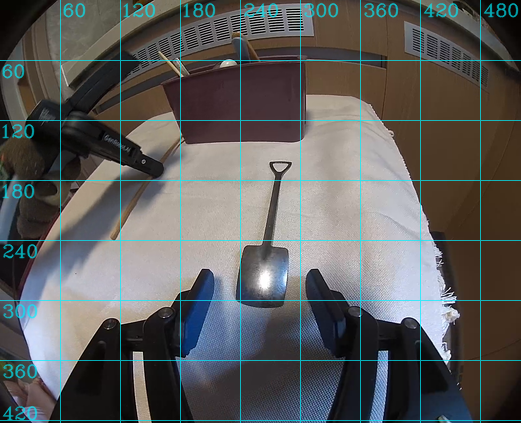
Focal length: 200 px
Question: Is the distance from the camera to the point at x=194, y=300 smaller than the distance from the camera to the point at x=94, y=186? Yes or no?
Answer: yes

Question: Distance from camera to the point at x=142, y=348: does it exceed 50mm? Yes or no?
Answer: yes

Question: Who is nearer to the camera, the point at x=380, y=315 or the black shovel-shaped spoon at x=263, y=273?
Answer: point at x=380, y=315

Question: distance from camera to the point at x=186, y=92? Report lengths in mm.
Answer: 202

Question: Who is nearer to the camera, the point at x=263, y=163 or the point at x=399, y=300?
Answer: point at x=399, y=300

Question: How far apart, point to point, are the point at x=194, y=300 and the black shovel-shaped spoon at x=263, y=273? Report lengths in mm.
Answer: 53

